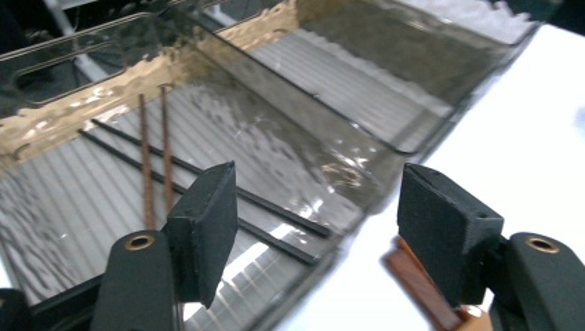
Is the distance from the camera to the chopsticks near (146, 173) smaller than the distance from the camera to the surface at (519, 25)? Yes
Estimate the true distance between the chopsticks near (146, 173) and the surface at (377, 24). [centimetres] Reply in plain English. Approximately 27.0cm.
Estimate the distance between the camera and the surface at (377, 24). [centimetres] Reply in plain English. Approximately 31.5cm.
Quick one: depth of the surface at (278, 282) in centimetres? Reply in plain English. That's 20.0cm.
